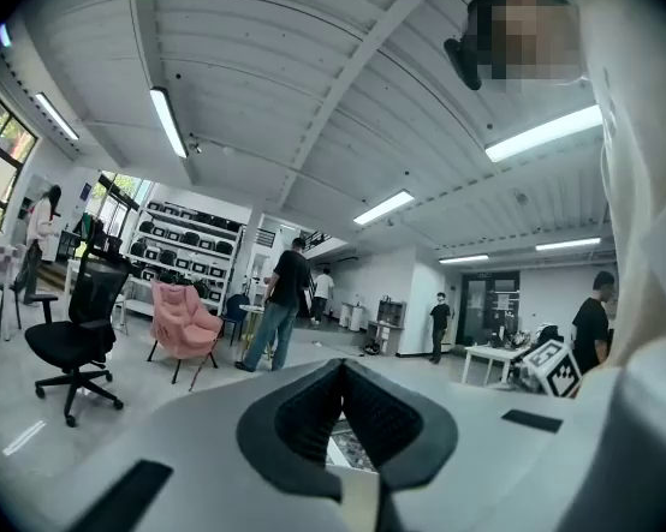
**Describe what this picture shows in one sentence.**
A wide-angle view past a dark gripper shows a bright workshop-like room with several people standing about, a black office chair, a pink armchair, shelves full of dark items and long ceiling lights.

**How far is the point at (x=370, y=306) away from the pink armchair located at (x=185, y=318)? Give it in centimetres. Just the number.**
443

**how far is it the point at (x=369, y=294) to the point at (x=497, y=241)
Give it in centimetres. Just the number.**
360

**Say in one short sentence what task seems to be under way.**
No clear handling task is visible; the gripper's jaws seem to hold nothing while people stand around the room.

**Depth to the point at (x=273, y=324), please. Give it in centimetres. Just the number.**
206

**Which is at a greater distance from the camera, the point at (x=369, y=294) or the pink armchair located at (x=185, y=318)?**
point at (x=369, y=294)

